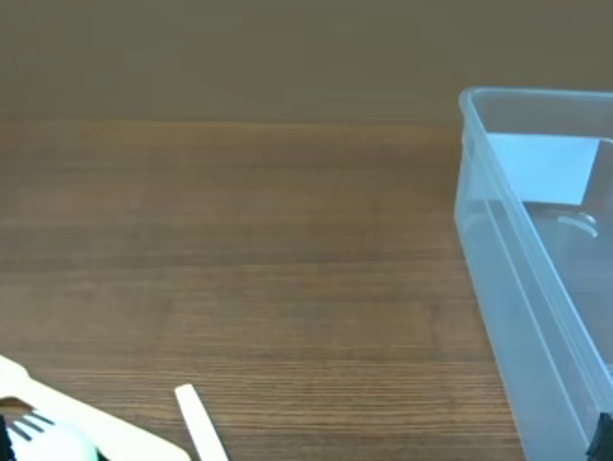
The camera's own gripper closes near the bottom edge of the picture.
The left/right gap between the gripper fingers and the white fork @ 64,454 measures 4 inches to the left.
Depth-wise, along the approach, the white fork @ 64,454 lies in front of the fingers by 5 inches.
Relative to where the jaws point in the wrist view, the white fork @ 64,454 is 5 inches down.
